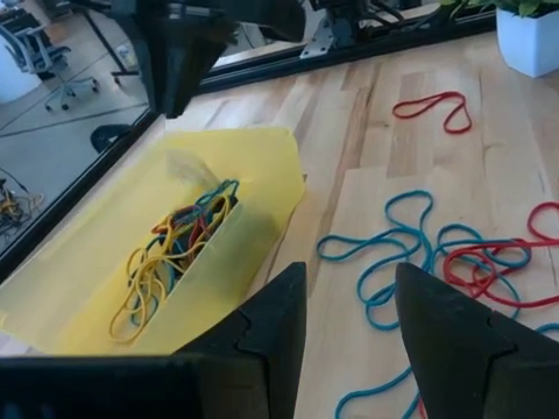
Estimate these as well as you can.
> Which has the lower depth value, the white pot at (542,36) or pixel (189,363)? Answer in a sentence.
Between the white pot at (542,36) and pixel (189,363), the one more in the foreground is pixel (189,363).
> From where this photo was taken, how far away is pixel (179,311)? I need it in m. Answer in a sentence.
Measured from the camera, pixel (179,311) is 0.259 metres away.
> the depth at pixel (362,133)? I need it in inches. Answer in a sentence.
Looking through the camera, pixel (362,133) is about 16.8 inches away.
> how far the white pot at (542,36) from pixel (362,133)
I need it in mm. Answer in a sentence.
The segment joining the white pot at (542,36) and pixel (362,133) has a length of 200 millimetres.
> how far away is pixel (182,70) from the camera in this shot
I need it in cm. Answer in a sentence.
The camera sees pixel (182,70) at a depth of 28.6 centimetres.
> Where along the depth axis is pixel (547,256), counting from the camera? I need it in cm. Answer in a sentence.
Seen from the camera, pixel (547,256) lies at a depth of 23.4 centimetres.
